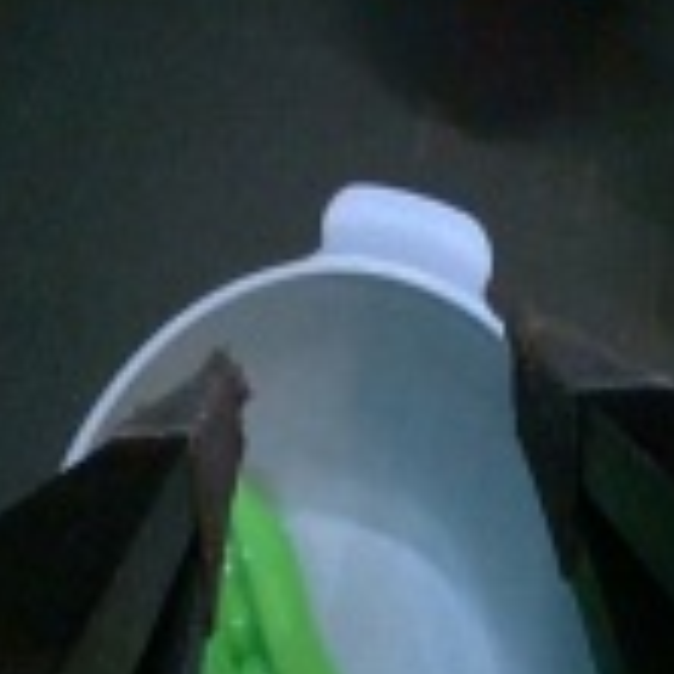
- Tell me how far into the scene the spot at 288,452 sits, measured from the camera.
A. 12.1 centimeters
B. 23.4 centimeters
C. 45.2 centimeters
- B
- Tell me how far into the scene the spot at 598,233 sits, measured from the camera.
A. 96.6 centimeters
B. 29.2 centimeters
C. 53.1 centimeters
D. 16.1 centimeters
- B
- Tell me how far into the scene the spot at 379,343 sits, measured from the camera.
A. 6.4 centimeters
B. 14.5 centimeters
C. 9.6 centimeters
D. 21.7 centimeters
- D
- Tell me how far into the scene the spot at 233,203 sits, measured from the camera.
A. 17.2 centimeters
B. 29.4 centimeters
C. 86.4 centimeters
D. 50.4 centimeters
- B
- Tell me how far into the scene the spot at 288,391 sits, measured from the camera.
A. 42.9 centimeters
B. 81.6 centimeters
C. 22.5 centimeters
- C
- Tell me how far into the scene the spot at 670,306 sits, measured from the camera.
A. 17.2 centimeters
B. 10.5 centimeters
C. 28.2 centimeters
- C
